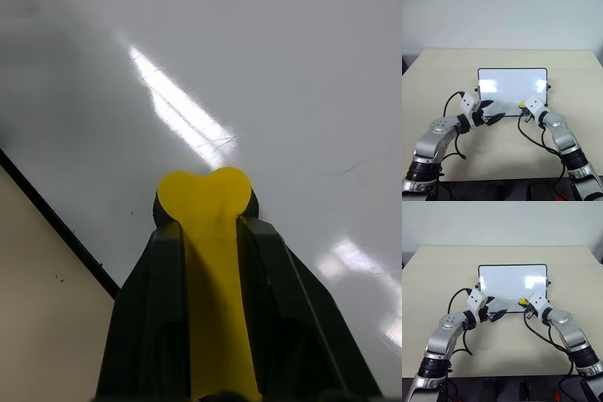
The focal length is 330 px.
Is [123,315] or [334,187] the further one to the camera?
[334,187]

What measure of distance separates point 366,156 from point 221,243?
0.07 meters

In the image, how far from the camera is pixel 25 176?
137 millimetres

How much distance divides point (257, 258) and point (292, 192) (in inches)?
2.49

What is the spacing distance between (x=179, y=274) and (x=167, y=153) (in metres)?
0.07

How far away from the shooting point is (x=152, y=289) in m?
0.07

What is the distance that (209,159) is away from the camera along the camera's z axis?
5.33 inches

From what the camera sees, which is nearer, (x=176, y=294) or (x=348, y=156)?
(x=176, y=294)

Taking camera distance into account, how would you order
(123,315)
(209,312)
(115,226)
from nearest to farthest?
1. (123,315)
2. (209,312)
3. (115,226)

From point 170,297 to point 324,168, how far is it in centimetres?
9.3

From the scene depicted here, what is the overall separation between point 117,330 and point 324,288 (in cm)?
4.2

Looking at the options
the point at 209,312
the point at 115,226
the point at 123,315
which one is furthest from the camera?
the point at 115,226

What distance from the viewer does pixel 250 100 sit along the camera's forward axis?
0.457ft

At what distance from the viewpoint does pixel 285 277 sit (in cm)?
7.0

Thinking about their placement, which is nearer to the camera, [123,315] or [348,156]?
[123,315]

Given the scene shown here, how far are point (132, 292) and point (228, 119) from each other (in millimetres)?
91

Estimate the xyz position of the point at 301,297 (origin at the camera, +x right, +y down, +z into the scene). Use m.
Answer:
(0.020, 0.019, 0.067)

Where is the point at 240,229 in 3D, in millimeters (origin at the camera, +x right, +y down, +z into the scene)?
(11, 8, 96)

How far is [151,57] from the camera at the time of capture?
0.472ft

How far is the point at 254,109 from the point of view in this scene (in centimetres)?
13.9

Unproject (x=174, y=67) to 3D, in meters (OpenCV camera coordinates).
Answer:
(-0.012, -0.058, 0.142)

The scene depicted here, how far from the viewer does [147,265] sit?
0.240 ft

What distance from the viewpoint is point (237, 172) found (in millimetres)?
111
